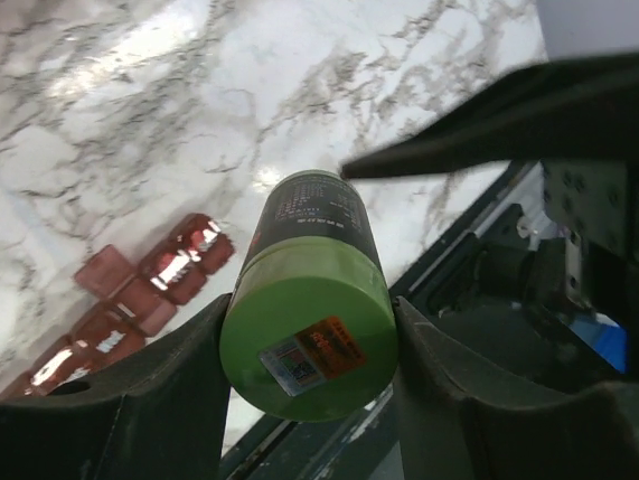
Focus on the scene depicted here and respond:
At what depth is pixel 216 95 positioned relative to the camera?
0.319m

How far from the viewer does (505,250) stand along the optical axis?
506mm

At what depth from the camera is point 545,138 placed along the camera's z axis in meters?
0.112

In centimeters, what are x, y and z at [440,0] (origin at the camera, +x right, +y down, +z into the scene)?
(12.2, -24.2, 44.0)

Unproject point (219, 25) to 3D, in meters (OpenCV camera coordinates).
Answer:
(-0.071, -0.153, 0.315)

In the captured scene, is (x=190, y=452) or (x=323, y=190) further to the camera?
(x=323, y=190)

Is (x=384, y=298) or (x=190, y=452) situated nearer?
(x=190, y=452)

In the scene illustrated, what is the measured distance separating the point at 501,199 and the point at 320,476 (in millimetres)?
383

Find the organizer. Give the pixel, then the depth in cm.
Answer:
[139, 300], 28.3 cm

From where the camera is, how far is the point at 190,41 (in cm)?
30.5

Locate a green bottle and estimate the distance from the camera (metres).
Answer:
(307, 333), 0.114 metres

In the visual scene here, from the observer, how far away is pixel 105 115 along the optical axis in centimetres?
28.0

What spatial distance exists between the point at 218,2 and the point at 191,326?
0.278 m

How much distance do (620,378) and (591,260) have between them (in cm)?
4.5

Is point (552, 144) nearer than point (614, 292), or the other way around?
point (552, 144)

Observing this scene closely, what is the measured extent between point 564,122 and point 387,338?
71 mm

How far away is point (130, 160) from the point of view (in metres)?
0.291

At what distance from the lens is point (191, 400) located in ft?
0.323

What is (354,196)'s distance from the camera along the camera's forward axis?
0.184m
